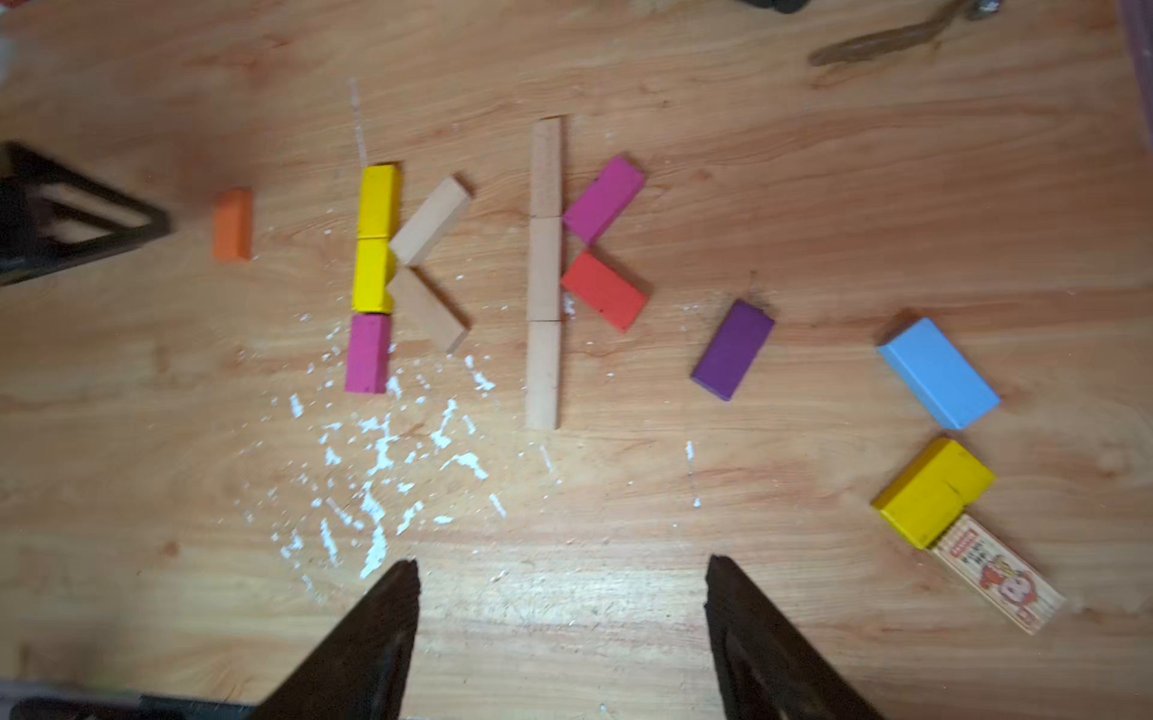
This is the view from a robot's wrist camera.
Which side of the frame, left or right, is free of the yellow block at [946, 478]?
left

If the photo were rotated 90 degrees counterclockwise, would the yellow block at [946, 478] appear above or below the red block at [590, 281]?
above

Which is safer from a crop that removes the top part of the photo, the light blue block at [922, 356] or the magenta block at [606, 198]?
the light blue block

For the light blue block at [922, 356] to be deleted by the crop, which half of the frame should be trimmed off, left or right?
right

